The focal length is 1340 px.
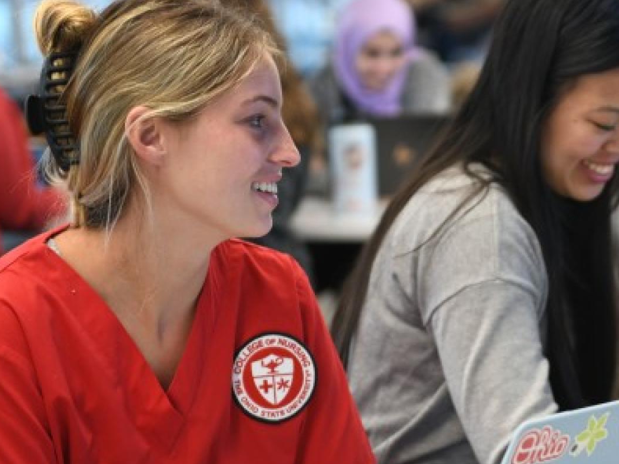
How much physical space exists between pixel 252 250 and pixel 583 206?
0.56 metres

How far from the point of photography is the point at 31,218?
3.34 m

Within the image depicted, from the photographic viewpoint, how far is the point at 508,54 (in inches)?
64.1

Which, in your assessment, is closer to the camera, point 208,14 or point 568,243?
point 208,14

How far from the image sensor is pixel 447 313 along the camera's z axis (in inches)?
59.2

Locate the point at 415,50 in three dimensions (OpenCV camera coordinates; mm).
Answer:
(428, -737, 5395)

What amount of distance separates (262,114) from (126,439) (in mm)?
335

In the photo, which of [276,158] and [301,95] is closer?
[276,158]

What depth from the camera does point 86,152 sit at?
4.25 feet

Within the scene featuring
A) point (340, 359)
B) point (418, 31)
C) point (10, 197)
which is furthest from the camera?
point (418, 31)

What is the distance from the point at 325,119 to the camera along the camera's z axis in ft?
14.4

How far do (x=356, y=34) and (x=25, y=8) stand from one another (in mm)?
3078

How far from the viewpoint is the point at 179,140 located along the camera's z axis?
4.18 ft

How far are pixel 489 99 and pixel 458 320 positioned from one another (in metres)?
0.32

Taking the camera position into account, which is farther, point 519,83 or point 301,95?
point 301,95

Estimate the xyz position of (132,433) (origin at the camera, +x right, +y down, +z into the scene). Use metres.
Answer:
(-0.16, 0.19, 1.24)

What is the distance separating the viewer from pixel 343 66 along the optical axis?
470cm

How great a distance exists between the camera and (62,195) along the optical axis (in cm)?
139

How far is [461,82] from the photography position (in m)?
5.02

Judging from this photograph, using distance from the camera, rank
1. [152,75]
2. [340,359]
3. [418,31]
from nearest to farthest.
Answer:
[152,75] < [340,359] < [418,31]

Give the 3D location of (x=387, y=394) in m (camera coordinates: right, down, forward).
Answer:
(0.10, 0.20, 1.65)

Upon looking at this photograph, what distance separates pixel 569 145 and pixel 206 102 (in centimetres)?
56

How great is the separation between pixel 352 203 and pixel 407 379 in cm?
186
